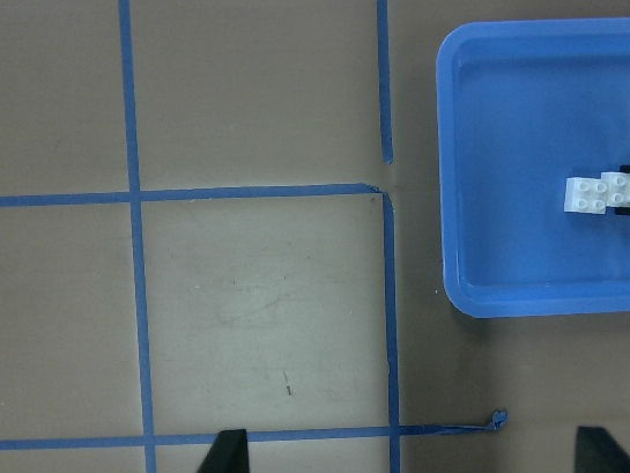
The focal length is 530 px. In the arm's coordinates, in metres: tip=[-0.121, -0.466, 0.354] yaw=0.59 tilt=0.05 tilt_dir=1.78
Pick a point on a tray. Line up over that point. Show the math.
Tray: at (550, 101)
Where the gripper would land: (379, 276)
Error right in the image ≈ 0.164 m
Error up in the image ≈ 0.168 m
Image right, in the arm's axes = (cos(yaw), sin(yaw)) = (cos(0.59), sin(0.59)) = (0.831, 0.556)
Image up, in the arm's axes = (-sin(yaw), cos(yaw)) = (-0.556, 0.831)
Move = error right × image right + error up × image up = 0.164 × (0.831, 0.556) + 0.168 × (-0.556, 0.831) = (0.043, 0.231) m
New position = tip + move = (-0.121, -0.466) + (0.043, 0.231) = (-0.078, -0.235) m
Distance to move = √(0.043² + 0.231²) = 0.235 m
Lined up to begin with (within 0.02 m)? 0.235 ≥ 0.02, so no
